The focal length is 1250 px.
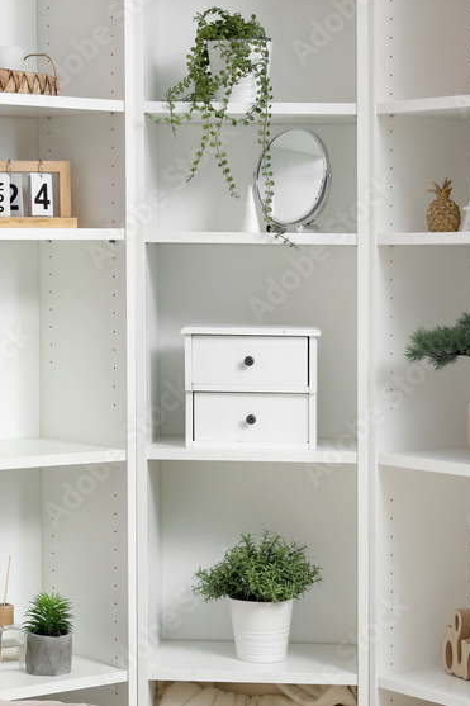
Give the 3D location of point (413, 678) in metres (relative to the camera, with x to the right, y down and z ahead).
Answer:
(0.33, 0.61, 2.30)

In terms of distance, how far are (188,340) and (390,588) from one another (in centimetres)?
61

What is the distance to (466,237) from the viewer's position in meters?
2.17

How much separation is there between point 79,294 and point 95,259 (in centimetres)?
9

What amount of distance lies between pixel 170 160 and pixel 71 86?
0.88 feet

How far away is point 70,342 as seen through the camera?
249 centimetres

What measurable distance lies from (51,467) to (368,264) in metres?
0.75

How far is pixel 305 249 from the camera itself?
258 cm

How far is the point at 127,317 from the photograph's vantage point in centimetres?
233

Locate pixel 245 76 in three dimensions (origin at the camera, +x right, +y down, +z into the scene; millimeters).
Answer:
(19, -512, 2375)

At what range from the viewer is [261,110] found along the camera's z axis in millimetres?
2324

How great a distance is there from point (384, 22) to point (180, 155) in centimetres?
50

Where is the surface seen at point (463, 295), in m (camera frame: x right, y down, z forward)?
(0.45, -0.11, 2.48)

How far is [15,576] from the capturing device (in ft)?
8.27

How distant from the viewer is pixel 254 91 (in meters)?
2.39

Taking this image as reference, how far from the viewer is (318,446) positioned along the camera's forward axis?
7.98 ft

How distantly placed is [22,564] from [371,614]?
0.73 m

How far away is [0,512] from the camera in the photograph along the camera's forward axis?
2507 millimetres
